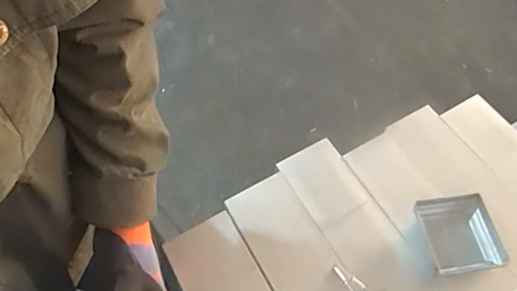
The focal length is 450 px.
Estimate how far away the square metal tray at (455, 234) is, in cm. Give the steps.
Edges: (447, 197), (475, 270)
Actual size: about 11.4 cm
Size in the image = sqrt((475 - 447)^2 + (270 - 197)^2) = 78 px
Depth = focal length * actual size / size in the image = 450 * 11.4 / 78 = 65.8 cm
